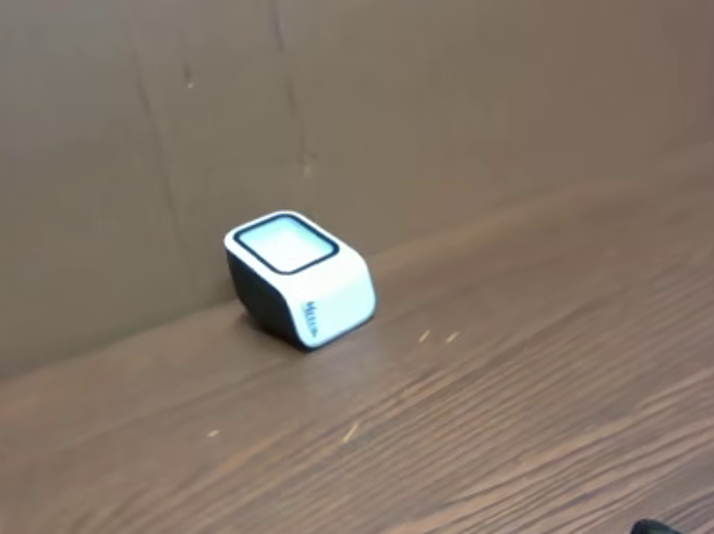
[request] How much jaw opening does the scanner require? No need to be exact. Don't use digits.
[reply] Eleven centimetres.
